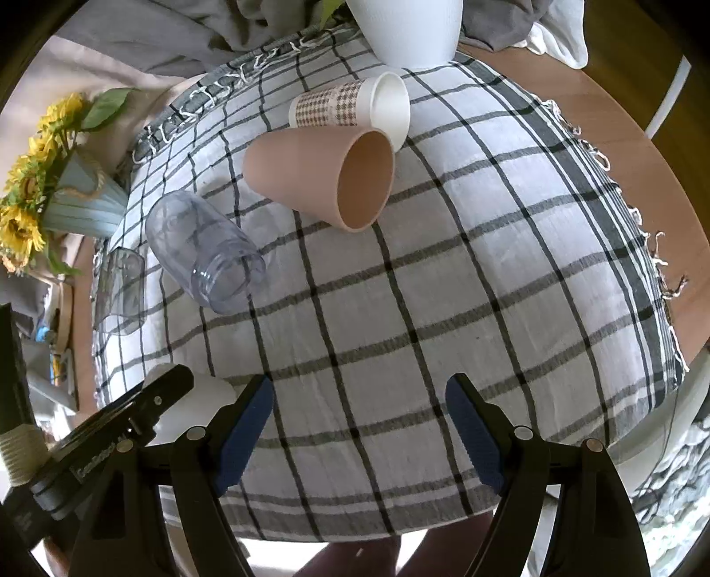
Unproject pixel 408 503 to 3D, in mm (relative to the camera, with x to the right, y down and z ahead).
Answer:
(35, 139, 153)

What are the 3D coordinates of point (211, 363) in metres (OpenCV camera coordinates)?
(-0.130, 0.051, 0.214)

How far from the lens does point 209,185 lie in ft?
0.86

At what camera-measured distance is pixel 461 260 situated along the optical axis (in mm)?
179

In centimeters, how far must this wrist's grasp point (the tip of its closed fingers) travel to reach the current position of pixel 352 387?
5.5

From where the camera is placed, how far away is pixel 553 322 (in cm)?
15.4

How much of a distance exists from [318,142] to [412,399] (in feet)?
0.57

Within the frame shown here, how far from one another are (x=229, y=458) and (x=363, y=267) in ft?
0.51

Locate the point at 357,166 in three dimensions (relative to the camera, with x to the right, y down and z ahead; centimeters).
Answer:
(-0.1, -10.0, 17.9)

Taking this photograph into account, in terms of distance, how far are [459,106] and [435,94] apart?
0.03 metres

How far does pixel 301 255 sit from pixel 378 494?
0.621 feet

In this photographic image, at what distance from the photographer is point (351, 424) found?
0.17 meters

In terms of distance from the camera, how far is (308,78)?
267mm

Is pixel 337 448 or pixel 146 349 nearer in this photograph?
pixel 337 448

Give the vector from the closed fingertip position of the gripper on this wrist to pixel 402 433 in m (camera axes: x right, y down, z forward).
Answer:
(0.028, 0.048, 0.037)

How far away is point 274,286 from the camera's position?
211mm

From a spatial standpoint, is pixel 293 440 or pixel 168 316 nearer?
pixel 293 440

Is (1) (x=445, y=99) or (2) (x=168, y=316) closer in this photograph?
(1) (x=445, y=99)

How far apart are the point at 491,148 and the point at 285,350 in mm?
239

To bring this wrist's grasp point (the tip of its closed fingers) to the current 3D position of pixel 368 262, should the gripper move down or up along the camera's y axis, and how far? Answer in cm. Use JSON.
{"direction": "up", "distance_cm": 6.7}

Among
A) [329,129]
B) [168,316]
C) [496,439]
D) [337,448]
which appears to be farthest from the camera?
[168,316]

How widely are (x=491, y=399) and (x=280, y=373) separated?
151mm

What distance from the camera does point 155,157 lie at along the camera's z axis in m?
0.33

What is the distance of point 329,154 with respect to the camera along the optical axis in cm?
14.1

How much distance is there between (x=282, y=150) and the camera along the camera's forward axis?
0.530 ft

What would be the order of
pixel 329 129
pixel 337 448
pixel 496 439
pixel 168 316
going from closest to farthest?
pixel 496 439, pixel 329 129, pixel 337 448, pixel 168 316

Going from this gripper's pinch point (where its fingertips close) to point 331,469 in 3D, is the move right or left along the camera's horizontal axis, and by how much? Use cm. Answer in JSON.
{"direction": "left", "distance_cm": 2.1}
